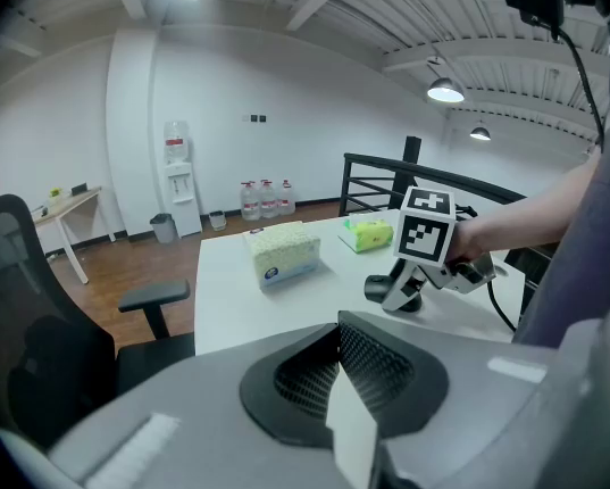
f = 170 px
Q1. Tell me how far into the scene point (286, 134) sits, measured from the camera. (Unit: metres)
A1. 2.16

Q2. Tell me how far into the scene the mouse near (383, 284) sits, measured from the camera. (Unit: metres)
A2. 0.29

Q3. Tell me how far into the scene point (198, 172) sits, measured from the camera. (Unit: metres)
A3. 1.98

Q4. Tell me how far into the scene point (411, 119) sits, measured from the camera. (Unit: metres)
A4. 2.68

